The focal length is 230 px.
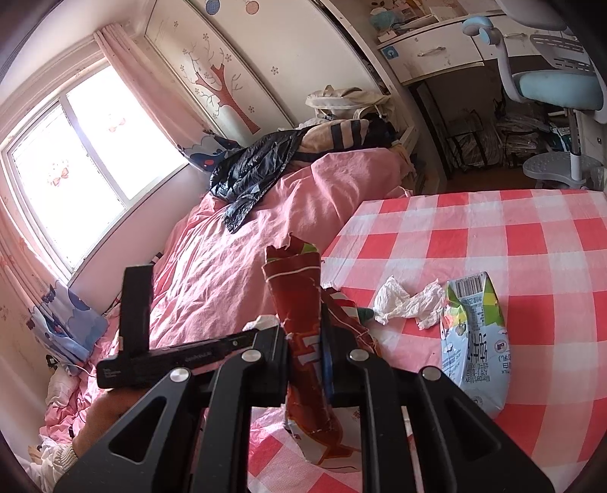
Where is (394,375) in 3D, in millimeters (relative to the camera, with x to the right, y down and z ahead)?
(32, 42, 70)

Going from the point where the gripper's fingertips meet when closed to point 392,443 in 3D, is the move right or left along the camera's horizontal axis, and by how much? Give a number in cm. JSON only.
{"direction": "right", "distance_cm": 2.1}

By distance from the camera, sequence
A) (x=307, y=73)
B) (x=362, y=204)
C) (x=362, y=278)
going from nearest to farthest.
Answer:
1. (x=362, y=278)
2. (x=362, y=204)
3. (x=307, y=73)

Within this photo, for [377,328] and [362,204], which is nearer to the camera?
[377,328]

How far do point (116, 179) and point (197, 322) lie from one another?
1.505m

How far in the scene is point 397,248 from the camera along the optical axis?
31.8 centimetres

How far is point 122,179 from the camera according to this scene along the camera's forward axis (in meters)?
1.199

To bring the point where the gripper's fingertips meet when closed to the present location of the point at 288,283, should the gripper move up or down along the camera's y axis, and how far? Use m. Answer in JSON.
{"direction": "up", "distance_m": 0.024}

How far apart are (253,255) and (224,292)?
0.089 m

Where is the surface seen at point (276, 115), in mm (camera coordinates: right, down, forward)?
(-157, -816, 1186)

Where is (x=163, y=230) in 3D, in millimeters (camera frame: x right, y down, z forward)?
(-908, -160, 1318)

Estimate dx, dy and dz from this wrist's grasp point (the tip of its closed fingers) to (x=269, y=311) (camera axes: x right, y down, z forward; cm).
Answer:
(-5.6, 5.4, 23.5)

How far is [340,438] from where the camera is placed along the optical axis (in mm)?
80

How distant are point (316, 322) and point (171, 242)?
133.2cm

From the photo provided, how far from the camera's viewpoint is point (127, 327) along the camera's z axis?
5.59 inches

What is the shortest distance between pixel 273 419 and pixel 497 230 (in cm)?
35.5

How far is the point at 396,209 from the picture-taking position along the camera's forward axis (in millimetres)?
383

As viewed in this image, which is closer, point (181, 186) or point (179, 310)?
point (179, 310)

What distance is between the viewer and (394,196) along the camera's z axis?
1.567 ft

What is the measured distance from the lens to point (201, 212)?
3.887 feet

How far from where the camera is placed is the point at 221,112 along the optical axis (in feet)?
4.452

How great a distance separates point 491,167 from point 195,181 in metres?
1.814

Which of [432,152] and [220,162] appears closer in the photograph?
[432,152]

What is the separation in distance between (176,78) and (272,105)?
38.13 inches

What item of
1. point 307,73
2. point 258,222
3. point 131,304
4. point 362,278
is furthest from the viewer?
point 307,73

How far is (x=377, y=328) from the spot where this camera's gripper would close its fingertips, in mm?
146

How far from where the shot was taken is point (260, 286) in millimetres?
393
